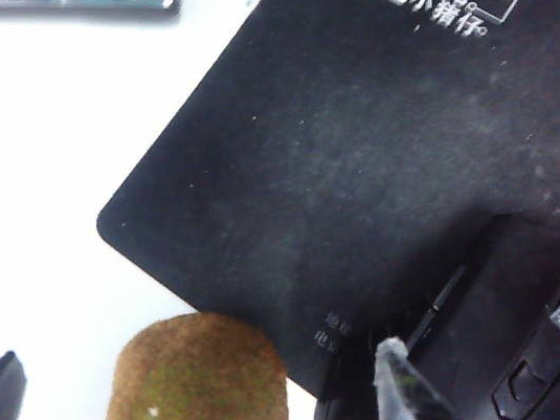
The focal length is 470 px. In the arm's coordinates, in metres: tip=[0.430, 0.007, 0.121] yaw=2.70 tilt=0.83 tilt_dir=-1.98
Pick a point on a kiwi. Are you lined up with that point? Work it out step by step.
Kiwi: pixel (197, 369)
Where the gripper would land, going straight down: (219, 339)
Error right in the image ≈ -0.006 m
Error up in the image ≈ -0.008 m
Image right, in the arm's axes = (cos(yaw), sin(yaw)) = (cos(2.70), sin(2.70)) = (-0.904, 0.427)
Image up, in the arm's axes = (-sin(yaw), cos(yaw)) = (-0.427, -0.904)
Move = error right · image right + error up · image up = -0.006 · (-0.904, 0.427) + (-0.008) · (-0.427, -0.904) = (0.009, 0.005) m
Goal = tip + move = (0.430, 0.007) + (0.009, 0.005) = (0.439, 0.012) m
Length of the move = √(0.009² + 0.005²) = 0.010 m
Lined up (within 0.02 m)? 0.010 < 0.02, so yes
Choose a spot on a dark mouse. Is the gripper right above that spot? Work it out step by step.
Dark mouse: pixel (499, 338)
Where the gripper would land, going straight down: (219, 339)
Error right in the image ≈ 0.084 m
Error up in the image ≈ 0.002 m
Image right, in the arm's axes = (cos(yaw), sin(yaw)) = (cos(2.70), sin(2.70)) = (-0.904, 0.427)
Image up, in the arm's axes = (-sin(yaw), cos(yaw)) = (-0.427, -0.904)
Move = error right · image right + error up · image up = 0.084 · (-0.904, 0.427) + 0.002 · (-0.427, -0.904) = (-0.077, 0.034) m
Goal = tip + move = (0.430, 0.007) + (-0.077, 0.034) = (0.353, 0.041) m
Length of the move = √((-0.077)² + 0.034²) = 0.084 m
Lined up (within 0.02 m)? 0.084 ≥ 0.02, so no
